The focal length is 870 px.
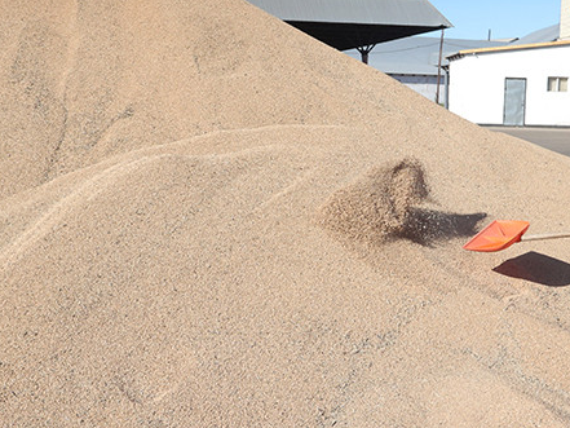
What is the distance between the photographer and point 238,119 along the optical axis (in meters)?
7.50

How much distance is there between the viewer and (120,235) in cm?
452

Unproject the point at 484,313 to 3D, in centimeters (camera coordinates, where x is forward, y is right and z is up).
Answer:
(449, 104, -52)

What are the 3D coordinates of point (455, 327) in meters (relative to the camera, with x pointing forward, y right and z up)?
(4.34, 0.86, -0.57)

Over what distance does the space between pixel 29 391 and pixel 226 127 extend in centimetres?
407

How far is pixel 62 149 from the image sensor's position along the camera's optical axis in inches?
271

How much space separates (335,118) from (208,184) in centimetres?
303

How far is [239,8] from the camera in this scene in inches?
358

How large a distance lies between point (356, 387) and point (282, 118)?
4.13 m

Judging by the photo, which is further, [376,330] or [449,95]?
[449,95]

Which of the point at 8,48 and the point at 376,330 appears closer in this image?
the point at 376,330

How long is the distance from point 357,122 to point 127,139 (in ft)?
6.84

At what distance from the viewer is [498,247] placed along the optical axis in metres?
5.02

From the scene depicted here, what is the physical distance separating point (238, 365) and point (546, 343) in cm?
159

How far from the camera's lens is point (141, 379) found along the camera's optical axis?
12.2 feet

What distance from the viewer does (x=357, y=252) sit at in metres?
4.72

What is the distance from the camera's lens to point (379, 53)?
155 feet

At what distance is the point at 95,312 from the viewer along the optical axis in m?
4.04

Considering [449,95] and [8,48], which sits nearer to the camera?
[8,48]

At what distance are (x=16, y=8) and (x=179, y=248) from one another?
5112mm

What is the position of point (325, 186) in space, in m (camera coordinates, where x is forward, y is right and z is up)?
(5.12, 0.24, 0.16)

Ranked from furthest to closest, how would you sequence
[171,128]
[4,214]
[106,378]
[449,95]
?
[449,95]
[171,128]
[4,214]
[106,378]

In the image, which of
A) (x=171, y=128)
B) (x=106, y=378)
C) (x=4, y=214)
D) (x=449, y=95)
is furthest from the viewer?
(x=449, y=95)
